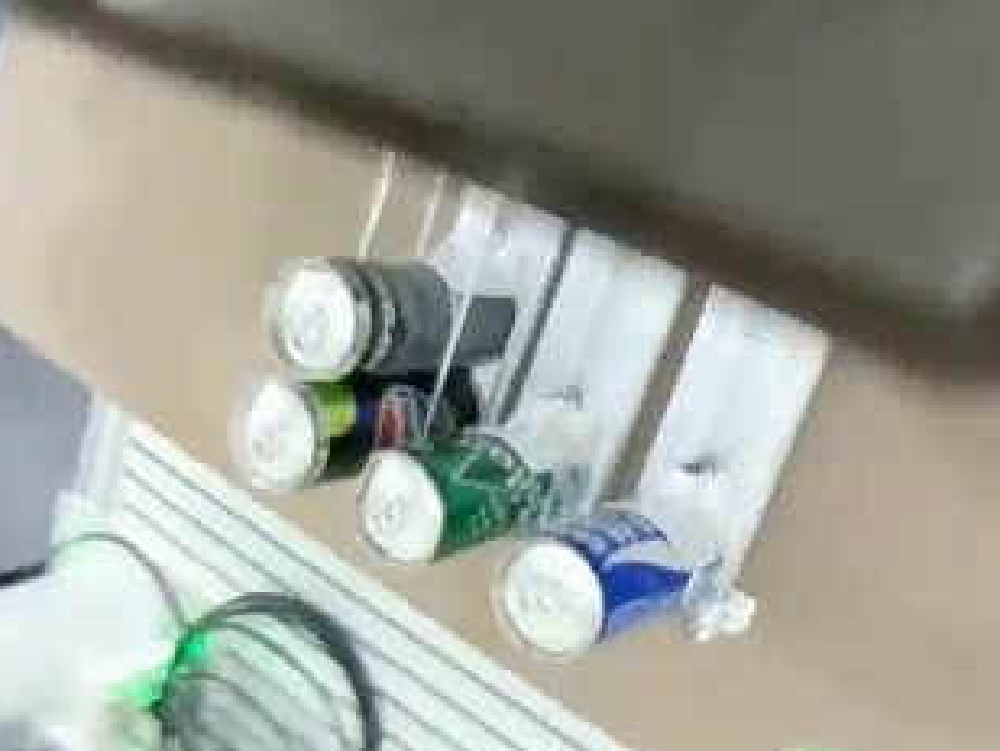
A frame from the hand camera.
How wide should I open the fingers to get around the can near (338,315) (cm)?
~5.1 cm
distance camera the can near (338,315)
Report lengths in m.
~0.510 m
